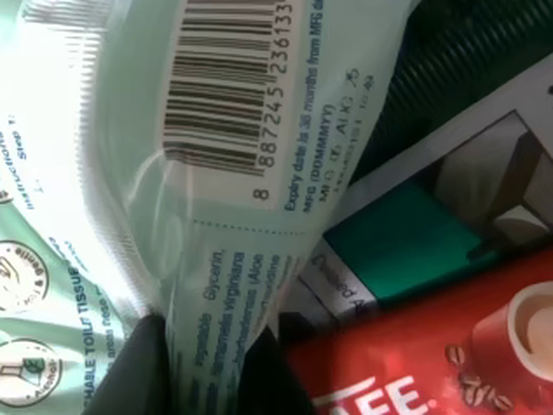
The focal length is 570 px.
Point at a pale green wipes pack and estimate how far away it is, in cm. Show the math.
Pixel: (203, 67)
Edge pixels: (14, 50), (341, 193)
Span in the image = sqrt((341 - 14)**2 + (193 - 50)**2) = 357 px
True span ~ 6.0 cm
Distance = focal length * true span / span in the image = 570 * 6.0 / 357 = 9.6 cm
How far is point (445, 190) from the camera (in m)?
0.097
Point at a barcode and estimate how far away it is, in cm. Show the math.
Pixel: (225, 119)
Edge pixels: (171, 71), (292, 87)
Span in the image = sqrt((292 - 171)**2 + (87 - 71)**2) = 122 px
True span ~ 2.0 cm
Distance = focal length * true span / span in the image = 570 * 2.0 / 122 = 9.3 cm
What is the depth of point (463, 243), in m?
0.098
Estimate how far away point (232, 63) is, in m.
0.090
